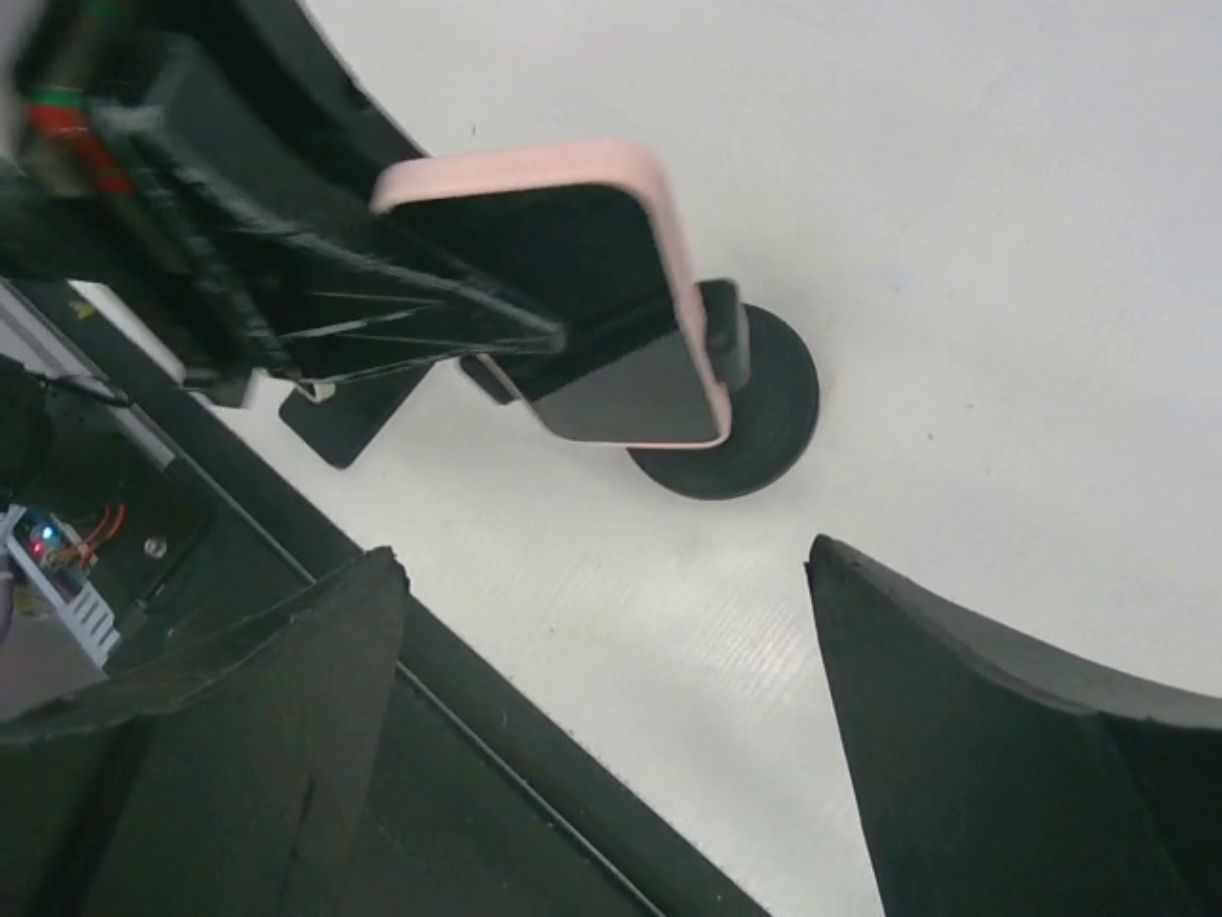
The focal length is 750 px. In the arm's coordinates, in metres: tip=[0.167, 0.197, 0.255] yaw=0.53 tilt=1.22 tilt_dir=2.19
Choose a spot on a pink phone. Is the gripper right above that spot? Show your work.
Pink phone: at (575, 220)
Where the gripper would land: (735, 655)
Offset right in the image: about -0.007 m
Offset up in the image: about 0.081 m
Image right, in the arm's axes = (cos(yaw), sin(yaw)) = (cos(0.53), sin(0.53)) = (0.863, 0.506)
Image up, in the arm's axes = (-sin(yaw), cos(yaw)) = (-0.506, 0.863)
Move = offset right * image right + offset up * image up = -0.007 * (0.863, 0.506) + 0.081 * (-0.506, 0.863) = (-0.047, 0.066) m
Target = tip + move = (0.167, 0.197) + (-0.047, 0.066) = (0.120, 0.263) m
Distance to move = sqrt((-0.047)^2 + 0.066^2) = 0.081 m
Lined up (within 0.02 m)? 0.081 >= 0.02, so no
